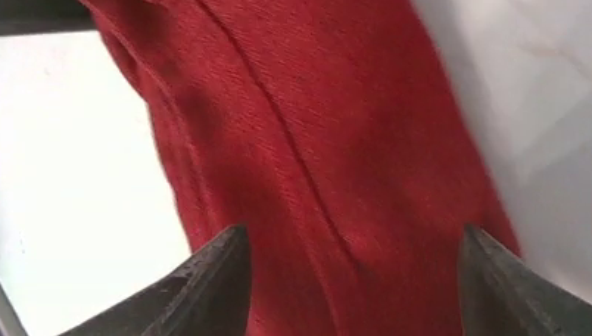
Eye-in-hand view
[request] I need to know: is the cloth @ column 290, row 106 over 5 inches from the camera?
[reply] yes
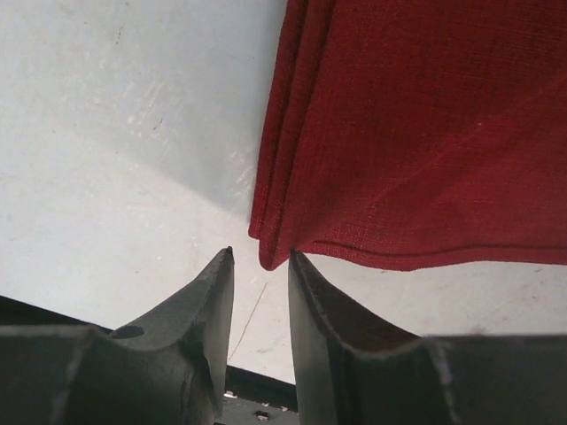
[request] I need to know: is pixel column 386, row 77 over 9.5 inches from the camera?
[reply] no
